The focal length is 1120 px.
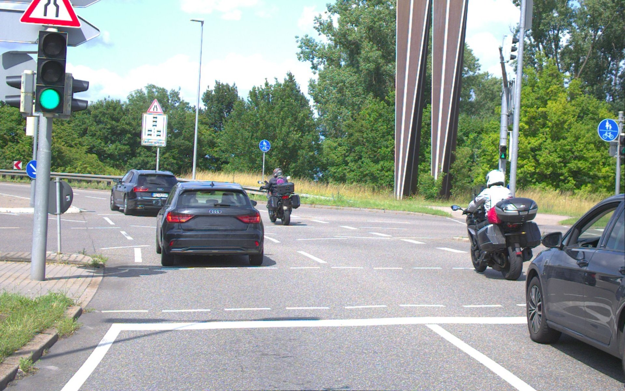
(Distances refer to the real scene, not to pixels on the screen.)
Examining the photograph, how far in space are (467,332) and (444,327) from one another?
0.52 meters

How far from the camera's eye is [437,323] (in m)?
11.8

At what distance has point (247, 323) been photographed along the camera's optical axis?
1186cm

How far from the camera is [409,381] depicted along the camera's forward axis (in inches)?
337

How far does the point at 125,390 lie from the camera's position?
8.20 metres

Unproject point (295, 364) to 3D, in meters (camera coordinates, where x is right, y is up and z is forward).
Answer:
(-0.12, -1.42, 9.24)

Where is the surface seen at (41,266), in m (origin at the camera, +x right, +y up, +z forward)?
(-4.28, -1.18, 17.76)

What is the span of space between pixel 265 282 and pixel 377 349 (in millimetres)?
6293

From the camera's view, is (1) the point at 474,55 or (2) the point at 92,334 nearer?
(2) the point at 92,334

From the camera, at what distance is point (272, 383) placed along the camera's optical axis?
847 cm

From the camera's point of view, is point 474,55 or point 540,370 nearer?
point 540,370

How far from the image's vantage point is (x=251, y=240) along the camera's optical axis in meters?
18.1

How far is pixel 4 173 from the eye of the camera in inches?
2873

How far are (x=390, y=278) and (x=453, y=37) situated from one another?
41620mm

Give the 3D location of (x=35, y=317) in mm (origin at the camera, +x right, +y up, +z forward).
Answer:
(-2716, -1237, 11041)

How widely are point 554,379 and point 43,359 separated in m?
4.16

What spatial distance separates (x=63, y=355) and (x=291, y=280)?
278 inches

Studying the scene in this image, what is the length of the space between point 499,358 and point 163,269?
9.54 m

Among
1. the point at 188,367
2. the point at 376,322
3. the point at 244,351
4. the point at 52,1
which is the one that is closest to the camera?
the point at 188,367

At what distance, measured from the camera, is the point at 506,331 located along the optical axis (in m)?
11.3

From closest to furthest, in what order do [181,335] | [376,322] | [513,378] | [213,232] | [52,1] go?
[513,378], [181,335], [376,322], [52,1], [213,232]

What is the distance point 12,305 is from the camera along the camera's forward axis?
11.6m

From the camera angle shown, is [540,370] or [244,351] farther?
[244,351]
